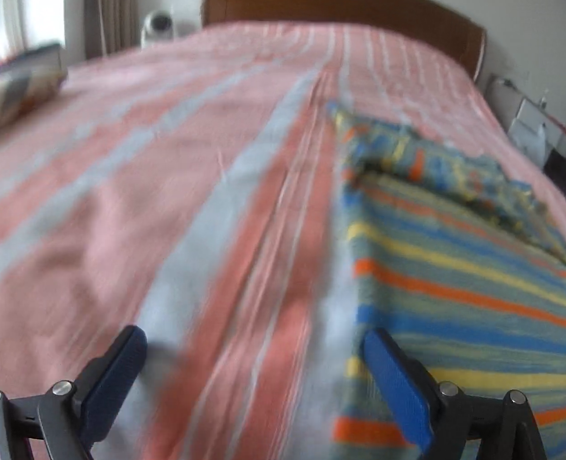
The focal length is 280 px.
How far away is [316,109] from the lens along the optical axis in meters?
0.35

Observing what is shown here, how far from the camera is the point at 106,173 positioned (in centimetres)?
18.2

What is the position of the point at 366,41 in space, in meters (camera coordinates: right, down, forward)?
(0.454, -0.975, 1.167)

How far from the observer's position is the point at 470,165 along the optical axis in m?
0.34

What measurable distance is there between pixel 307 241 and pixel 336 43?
4.713 ft

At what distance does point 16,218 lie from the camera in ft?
0.43

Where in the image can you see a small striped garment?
(465, 287)

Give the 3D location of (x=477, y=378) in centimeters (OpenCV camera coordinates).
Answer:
(10.6, 7.4, 10.6)

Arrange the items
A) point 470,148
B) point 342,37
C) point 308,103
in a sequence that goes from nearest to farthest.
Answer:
point 308,103 < point 470,148 < point 342,37

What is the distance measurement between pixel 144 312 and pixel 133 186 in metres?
0.10

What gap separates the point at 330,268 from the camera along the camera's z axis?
14.8 cm

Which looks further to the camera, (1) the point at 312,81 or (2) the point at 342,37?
(2) the point at 342,37

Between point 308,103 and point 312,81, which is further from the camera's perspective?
point 312,81

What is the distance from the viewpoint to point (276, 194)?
190 mm

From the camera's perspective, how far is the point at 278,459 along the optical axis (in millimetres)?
78

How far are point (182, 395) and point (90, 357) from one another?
0.145 ft

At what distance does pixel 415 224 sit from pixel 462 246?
4.4 centimetres

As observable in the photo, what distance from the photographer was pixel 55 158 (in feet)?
0.62

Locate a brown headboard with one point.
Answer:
(342, 2)
